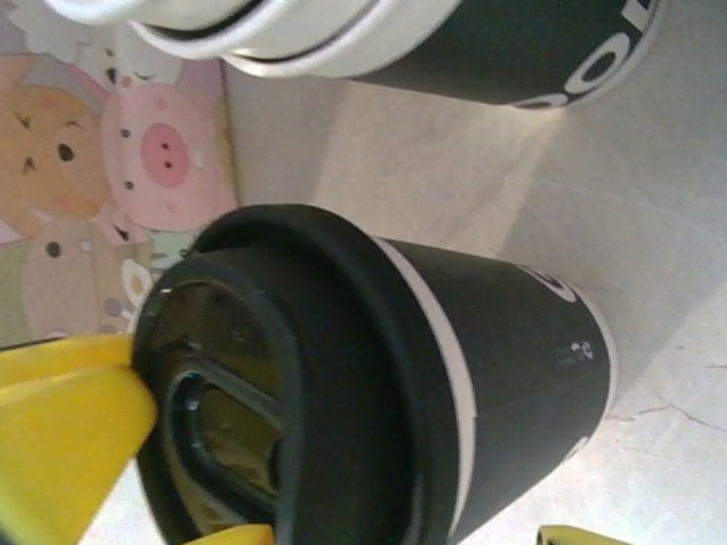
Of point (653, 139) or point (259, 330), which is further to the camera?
point (653, 139)

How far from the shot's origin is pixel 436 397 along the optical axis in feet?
0.339

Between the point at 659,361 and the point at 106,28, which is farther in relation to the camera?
the point at 106,28

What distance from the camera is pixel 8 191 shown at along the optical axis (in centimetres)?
23.0

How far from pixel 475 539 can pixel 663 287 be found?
0.375ft

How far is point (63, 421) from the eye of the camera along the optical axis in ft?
0.403

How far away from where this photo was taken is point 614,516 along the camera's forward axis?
0.622 ft

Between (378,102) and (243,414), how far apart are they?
0.559ft

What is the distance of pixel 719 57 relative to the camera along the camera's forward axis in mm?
171

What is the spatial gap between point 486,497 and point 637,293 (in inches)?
3.75

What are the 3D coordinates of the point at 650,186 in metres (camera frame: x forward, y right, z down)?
(0.183, 0.084, -0.025)

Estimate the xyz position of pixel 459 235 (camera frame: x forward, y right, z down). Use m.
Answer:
(0.231, 0.035, -0.013)

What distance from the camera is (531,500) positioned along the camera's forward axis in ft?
0.688

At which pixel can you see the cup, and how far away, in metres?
(420, 398), 0.101 metres

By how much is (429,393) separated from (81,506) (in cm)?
7.1

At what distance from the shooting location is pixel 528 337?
0.141 meters

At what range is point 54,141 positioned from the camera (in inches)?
9.77
